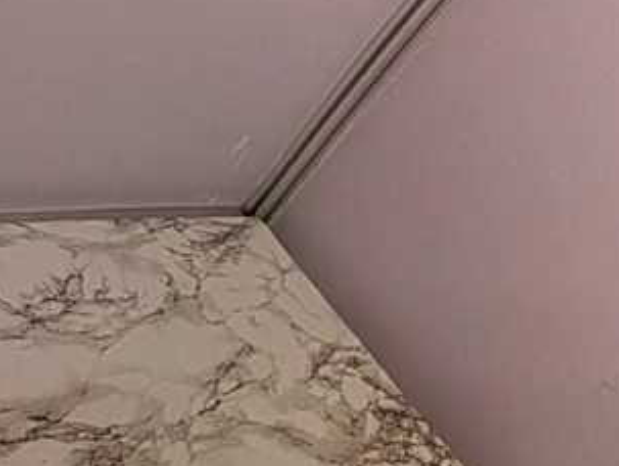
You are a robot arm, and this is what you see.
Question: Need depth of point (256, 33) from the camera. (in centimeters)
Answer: 65.4 cm

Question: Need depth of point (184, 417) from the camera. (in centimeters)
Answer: 52.8 cm

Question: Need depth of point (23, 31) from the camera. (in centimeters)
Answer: 47.5 cm

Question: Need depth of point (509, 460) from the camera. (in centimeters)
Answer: 73.1 cm

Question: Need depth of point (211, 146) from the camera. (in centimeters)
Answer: 74.7 cm

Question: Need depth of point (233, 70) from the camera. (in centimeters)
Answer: 67.4 cm

